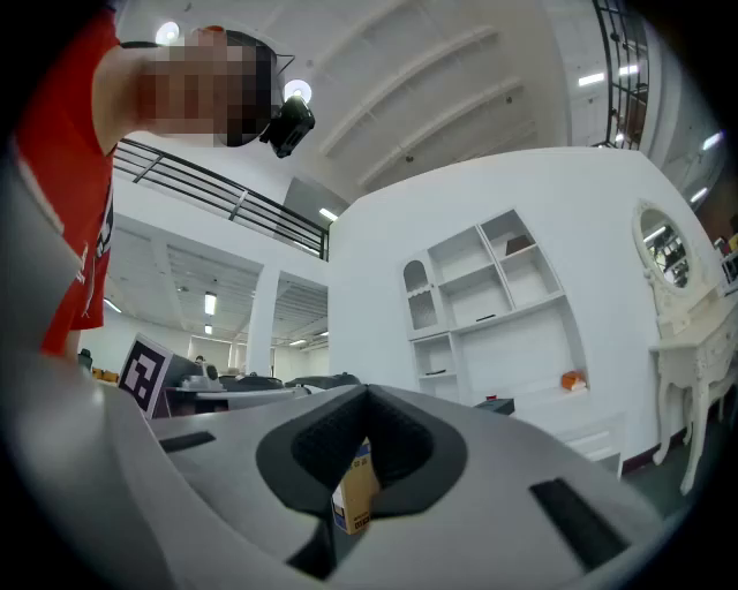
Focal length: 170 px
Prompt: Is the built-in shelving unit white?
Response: Yes, it is white.

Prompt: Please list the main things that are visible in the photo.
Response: Person, gripper, shelving, table, mirror, railings, small box

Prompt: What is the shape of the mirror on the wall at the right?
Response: The mirror is oval.

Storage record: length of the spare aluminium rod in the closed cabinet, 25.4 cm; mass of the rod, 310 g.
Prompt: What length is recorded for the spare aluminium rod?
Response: 25.4 cm

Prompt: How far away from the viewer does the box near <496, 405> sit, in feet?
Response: About 2.1 feet

